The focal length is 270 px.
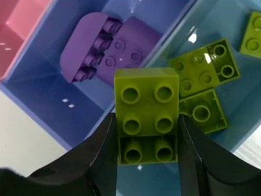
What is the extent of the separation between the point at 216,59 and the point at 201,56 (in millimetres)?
12

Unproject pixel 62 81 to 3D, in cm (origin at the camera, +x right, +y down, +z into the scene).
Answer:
(-6.1, -1.5, 25.1)

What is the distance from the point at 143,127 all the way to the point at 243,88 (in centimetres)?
11.7

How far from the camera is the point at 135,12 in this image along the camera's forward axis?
0.229 m

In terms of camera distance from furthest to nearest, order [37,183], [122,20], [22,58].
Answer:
[122,20] → [22,58] → [37,183]

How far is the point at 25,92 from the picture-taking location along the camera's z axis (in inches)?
8.08

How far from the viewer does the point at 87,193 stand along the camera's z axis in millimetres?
69

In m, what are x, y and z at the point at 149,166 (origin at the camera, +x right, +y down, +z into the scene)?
(0.016, 0.057, 0.231)

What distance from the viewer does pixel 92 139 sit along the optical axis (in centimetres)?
10.7

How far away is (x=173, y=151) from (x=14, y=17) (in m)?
0.213

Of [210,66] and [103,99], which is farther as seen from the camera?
[103,99]

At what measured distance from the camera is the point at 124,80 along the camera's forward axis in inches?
5.04

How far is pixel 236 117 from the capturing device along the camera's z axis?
0.195m

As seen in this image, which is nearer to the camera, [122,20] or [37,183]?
[37,183]

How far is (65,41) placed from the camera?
0.225 m

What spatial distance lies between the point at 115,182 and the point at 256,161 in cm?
15.1

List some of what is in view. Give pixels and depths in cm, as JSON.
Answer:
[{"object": "yellow-green brick", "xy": [146, 97], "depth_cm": 13.0}]

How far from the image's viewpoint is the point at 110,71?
0.226m
